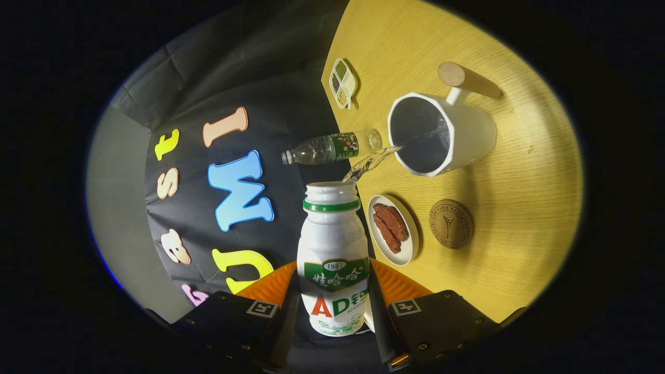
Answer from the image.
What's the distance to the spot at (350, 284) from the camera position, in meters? 0.103
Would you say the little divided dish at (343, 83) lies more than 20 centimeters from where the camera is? Yes.
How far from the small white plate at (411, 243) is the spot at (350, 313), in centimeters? 21.7
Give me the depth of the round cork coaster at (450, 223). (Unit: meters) 0.194
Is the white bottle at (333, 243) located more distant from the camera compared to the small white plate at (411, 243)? No.
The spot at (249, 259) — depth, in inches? 24.2
